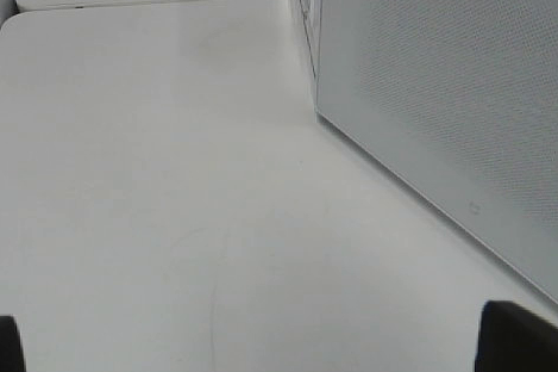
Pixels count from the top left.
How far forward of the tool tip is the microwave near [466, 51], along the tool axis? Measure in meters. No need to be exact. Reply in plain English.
The remaining forward travel before the fingers are even with the microwave near [466, 51] is 0.25 meters.
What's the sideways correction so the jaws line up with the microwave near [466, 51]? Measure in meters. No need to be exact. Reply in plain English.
Relative to the jaws, the side-to-side position of the microwave near [466, 51] is 0.14 meters right.
